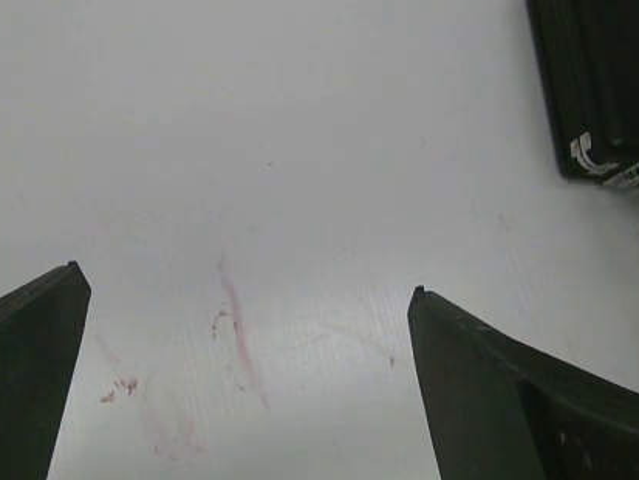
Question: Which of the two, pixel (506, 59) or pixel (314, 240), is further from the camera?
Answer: Seen from the camera, of pixel (506, 59) and pixel (314, 240) the further one is pixel (506, 59).

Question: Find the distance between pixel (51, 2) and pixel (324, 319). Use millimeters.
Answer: The vector from pixel (51, 2) to pixel (324, 319) has a length of 323 millimetres.

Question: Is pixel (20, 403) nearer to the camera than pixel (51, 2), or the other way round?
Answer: For pixel (51, 2) versus pixel (20, 403), closer to the camera is pixel (20, 403).

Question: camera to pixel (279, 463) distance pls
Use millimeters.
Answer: Along the camera's viewing axis, pixel (279, 463) is 400 millimetres out.

